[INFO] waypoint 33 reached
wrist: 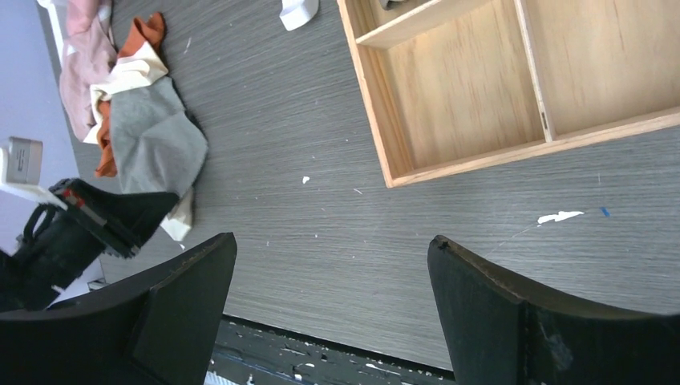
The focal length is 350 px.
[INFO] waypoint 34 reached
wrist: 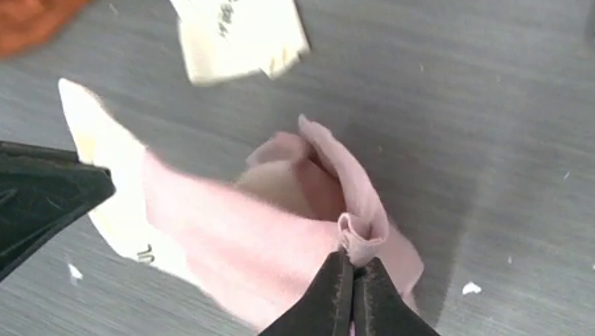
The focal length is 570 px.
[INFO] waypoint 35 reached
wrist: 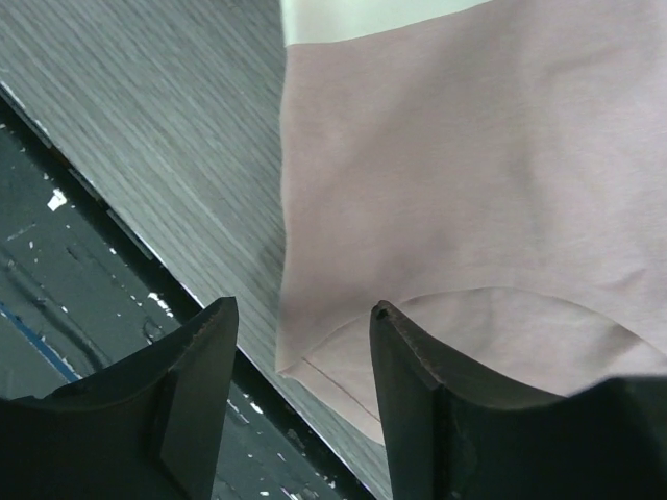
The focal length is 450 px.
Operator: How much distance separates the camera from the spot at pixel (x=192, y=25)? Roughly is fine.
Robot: 0.15 m.
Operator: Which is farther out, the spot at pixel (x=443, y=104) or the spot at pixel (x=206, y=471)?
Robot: The spot at pixel (x=443, y=104).
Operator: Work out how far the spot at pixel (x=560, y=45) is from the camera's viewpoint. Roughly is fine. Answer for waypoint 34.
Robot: 0.30 m.
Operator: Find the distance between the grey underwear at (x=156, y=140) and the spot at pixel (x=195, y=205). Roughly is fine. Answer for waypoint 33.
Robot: 0.10 m.
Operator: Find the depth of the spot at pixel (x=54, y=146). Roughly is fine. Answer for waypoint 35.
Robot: 0.17 m.
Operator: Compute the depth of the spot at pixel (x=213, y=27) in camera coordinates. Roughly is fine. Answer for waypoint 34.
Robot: 0.37 m.
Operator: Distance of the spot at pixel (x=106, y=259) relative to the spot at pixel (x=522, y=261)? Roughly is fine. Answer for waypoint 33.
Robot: 0.76 m.
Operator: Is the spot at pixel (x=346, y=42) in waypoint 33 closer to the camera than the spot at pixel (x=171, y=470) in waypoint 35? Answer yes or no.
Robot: No.
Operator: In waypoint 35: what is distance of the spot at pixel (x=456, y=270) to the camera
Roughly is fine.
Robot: 0.15 m.
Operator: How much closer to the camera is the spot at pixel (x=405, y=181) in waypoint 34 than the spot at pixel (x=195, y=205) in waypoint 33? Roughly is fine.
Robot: 0.17 m.
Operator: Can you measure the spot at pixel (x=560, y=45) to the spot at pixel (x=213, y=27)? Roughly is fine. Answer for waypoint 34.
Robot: 0.21 m.
